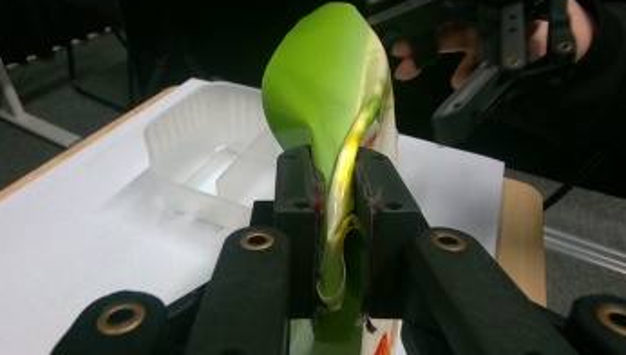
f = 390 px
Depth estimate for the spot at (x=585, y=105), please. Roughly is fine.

0.31 metres.

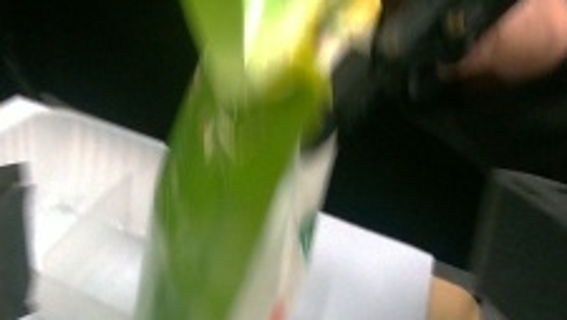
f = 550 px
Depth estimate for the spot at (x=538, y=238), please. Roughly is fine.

0.08 metres.

